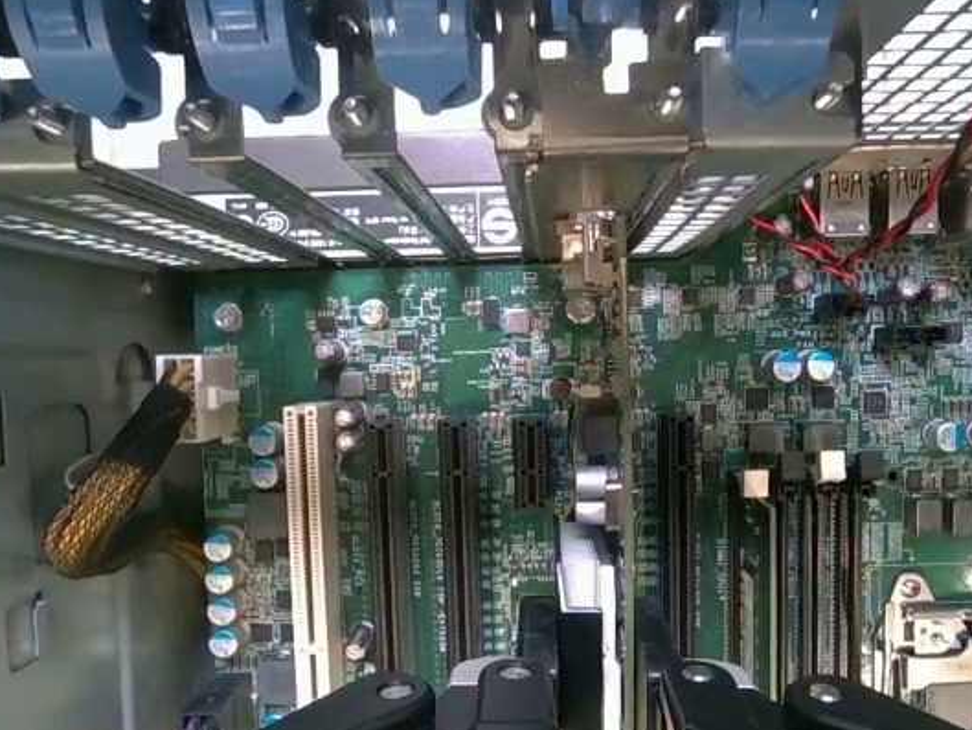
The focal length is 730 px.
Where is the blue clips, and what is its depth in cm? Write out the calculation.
Location: (419, 32)
Opposite edges: (372, 34), (472, 22)
Size in pixels = √((472 - 372)² + (34 - 22)²) = 101 px
Actual size ≈ 1.1 cm
Depth = focal length × actual size / size in pixels = 730 × 1.1 / 101 = 8.0 cm
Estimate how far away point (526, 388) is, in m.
0.20
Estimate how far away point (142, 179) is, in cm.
10.7
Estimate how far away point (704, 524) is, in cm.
20.6
